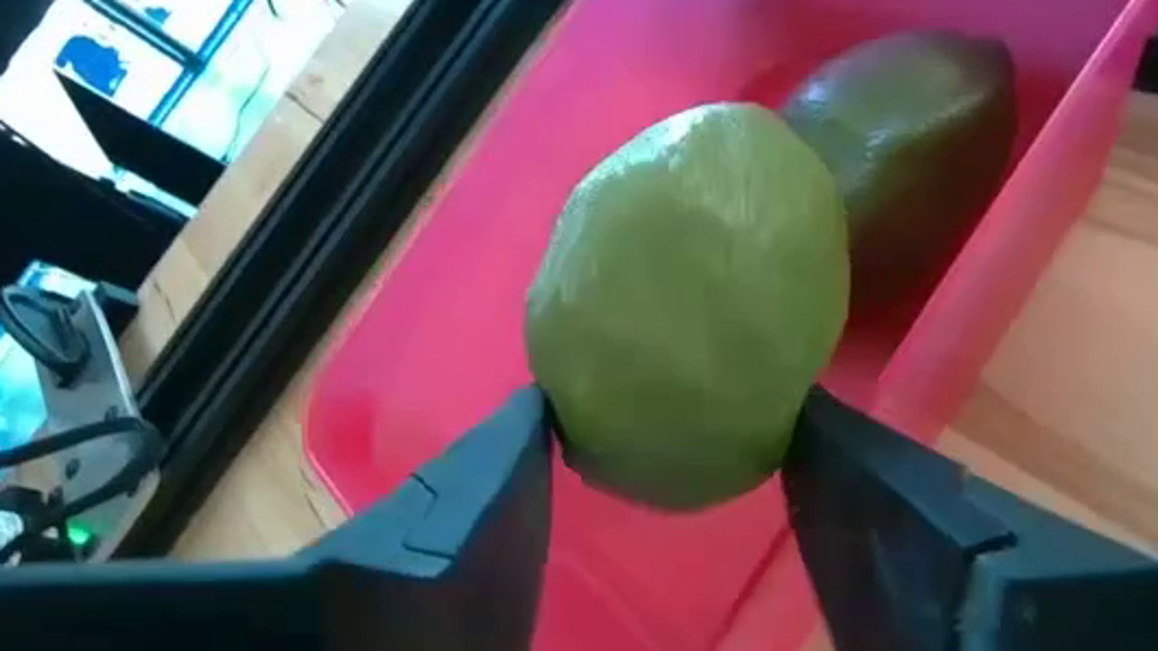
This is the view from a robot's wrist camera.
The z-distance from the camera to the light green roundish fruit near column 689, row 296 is 9 cm.
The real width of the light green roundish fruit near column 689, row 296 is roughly 4 cm.
